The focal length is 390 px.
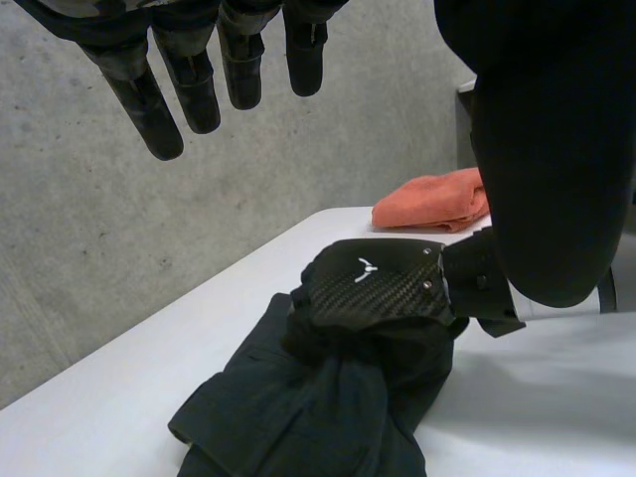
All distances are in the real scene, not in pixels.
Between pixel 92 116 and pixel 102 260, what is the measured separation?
23.6 cm

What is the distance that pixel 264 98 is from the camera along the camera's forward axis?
88.6 cm

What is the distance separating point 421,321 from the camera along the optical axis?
10.37 inches

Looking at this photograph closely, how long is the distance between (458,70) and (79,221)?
5.165ft

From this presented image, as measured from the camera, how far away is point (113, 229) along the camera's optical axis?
2.154 feet

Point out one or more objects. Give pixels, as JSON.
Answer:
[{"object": "gathered fabric", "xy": [299, 416]}]

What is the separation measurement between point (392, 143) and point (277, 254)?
2.220 feet

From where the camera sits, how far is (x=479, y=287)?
25.6 centimetres

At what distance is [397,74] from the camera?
1291 mm

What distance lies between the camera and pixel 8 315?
0.555 metres

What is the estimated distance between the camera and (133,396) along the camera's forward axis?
1.553ft

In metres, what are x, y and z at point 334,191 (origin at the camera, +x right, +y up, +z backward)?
(0.042, 0.139, -1.073)

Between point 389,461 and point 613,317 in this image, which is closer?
point 389,461

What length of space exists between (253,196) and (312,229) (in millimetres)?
151

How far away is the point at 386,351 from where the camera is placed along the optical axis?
0.288 meters

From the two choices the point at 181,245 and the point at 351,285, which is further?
the point at 181,245

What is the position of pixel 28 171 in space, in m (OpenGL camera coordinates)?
(-0.426, 0.103, -0.567)
